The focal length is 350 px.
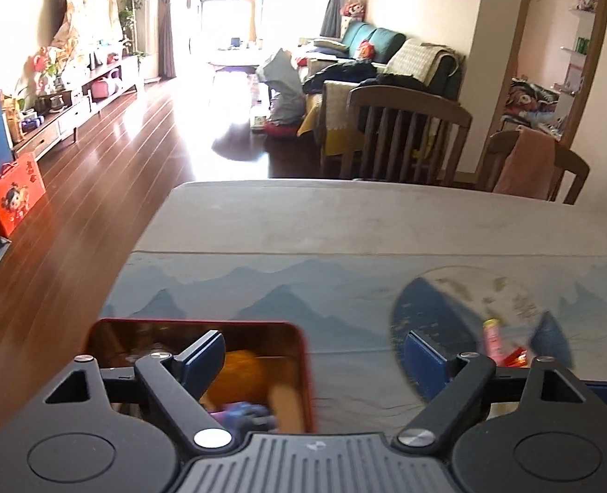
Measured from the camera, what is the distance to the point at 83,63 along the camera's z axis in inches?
96.83

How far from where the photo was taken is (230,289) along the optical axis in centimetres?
38.2

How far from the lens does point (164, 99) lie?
3364 millimetres

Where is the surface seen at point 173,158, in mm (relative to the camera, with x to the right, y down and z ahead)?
(-911, -613, 2268)

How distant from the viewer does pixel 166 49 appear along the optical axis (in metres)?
3.814

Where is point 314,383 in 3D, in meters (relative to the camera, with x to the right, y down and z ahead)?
(0.010, 0.124, 0.300)

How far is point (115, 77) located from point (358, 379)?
3.944 meters

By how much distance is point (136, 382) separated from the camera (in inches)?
3.46

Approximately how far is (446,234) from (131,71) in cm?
412.2

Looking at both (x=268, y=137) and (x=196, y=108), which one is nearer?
(x=268, y=137)

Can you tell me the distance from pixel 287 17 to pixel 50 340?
14.930 ft

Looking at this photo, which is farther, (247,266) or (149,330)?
(247,266)

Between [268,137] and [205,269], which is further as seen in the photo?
[268,137]

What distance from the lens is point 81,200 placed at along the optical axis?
5.928 feet

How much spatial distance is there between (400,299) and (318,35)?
4.775 metres

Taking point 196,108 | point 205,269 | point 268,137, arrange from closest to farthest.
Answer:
point 205,269 < point 268,137 < point 196,108

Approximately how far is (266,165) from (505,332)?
206.4 cm

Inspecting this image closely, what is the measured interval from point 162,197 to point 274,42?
11.081ft

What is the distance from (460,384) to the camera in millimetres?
80

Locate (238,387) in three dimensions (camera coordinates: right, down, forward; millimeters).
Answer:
(-47, 101, 235)

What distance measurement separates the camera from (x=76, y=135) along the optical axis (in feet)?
7.942

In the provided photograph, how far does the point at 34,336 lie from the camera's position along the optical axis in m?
1.071

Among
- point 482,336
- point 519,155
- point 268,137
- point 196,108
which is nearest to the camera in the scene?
point 482,336
